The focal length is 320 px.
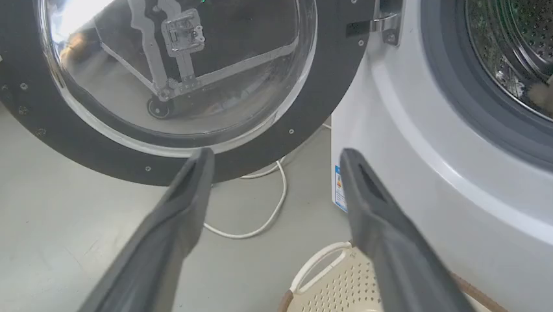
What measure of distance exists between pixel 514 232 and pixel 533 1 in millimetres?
475

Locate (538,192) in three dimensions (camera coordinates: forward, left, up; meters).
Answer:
(0.364, -0.300, -0.042)

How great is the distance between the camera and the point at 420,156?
46.3 centimetres

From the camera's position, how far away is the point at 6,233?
2.567ft

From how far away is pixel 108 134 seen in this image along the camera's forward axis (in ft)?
1.28

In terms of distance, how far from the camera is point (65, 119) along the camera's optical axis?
14.47 inches

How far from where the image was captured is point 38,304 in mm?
620

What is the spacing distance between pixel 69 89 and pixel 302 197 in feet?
1.85

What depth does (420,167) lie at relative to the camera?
0.47 meters

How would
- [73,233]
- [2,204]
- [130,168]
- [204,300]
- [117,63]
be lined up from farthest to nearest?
1. [2,204]
2. [73,233]
3. [204,300]
4. [130,168]
5. [117,63]

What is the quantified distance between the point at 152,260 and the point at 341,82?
40.3 cm

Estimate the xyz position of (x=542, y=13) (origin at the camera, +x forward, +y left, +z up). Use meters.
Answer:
(0.579, -0.503, 0.268)

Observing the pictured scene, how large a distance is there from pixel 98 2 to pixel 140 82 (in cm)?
9.4

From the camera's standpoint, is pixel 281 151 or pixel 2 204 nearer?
pixel 281 151

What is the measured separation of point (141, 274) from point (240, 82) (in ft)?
1.17

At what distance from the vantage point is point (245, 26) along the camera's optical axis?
36.0 cm

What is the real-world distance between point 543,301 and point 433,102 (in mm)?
283

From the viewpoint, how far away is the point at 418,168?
474mm

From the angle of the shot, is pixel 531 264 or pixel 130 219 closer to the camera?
pixel 531 264

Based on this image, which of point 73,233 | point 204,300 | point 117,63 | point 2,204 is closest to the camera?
point 117,63

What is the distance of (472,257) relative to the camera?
0.46 meters

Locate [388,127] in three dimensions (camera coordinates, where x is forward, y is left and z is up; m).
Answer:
(0.491, -0.172, 0.045)
